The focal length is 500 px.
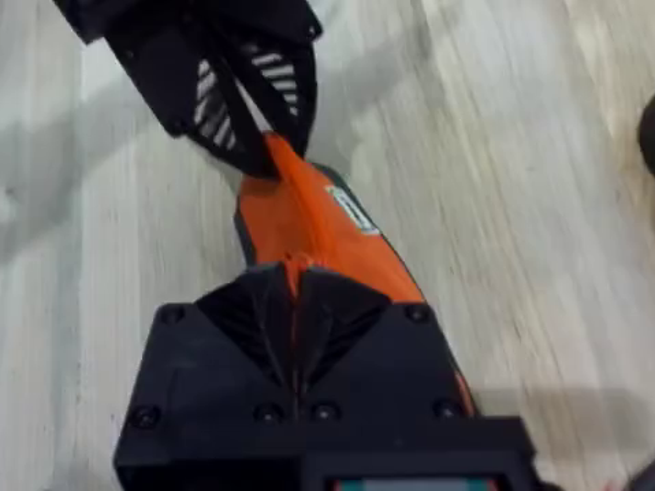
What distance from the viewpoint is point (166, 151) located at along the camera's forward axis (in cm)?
36.6

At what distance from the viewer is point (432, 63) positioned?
0.355 meters

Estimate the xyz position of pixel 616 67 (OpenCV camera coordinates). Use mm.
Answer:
(186, -115, 336)

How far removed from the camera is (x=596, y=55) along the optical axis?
1.117ft

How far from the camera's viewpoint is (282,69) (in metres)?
0.240

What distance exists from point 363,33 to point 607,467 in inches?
12.36

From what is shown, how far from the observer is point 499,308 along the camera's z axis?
30.8 centimetres

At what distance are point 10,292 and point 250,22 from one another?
0.274 m

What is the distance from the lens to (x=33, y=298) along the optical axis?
350mm

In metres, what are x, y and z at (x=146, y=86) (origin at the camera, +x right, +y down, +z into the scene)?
(-0.081, -0.071, 0.219)

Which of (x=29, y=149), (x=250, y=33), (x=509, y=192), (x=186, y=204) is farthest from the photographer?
(x=29, y=149)

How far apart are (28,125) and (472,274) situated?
36.0 cm

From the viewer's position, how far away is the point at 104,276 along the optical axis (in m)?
0.347

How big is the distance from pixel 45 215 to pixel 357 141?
0.241m

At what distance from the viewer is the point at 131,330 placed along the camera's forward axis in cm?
33.4

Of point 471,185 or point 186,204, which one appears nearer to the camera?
point 471,185

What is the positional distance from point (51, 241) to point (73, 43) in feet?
0.573

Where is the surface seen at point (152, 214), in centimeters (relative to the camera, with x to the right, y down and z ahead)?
(-12.7, -2.3, 35.4)

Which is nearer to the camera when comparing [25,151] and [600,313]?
[600,313]

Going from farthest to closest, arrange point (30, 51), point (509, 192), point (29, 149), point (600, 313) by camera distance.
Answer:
point (30, 51) > point (29, 149) > point (509, 192) > point (600, 313)

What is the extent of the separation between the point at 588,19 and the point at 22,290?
1.443 ft

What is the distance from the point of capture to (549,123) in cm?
33.3

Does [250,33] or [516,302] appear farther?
[516,302]
